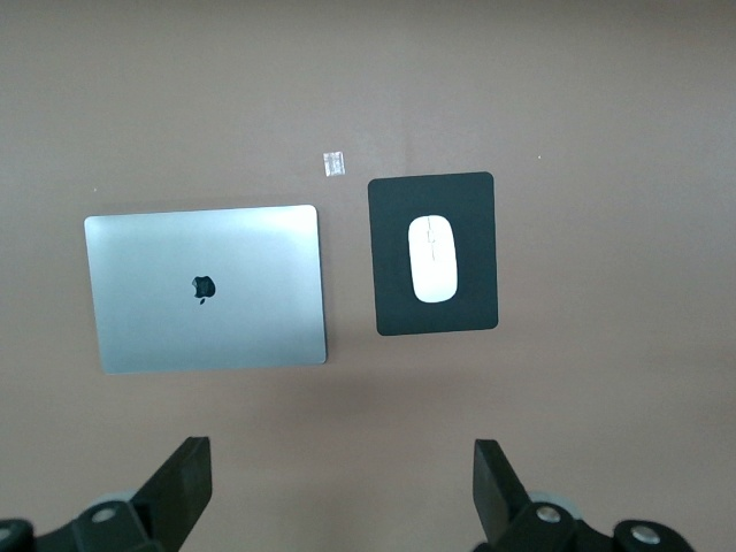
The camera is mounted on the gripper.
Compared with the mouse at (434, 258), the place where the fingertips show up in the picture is lower.
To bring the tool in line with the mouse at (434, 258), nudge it right.
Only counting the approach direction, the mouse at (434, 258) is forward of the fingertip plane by 41.6 cm.
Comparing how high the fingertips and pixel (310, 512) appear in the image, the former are higher.
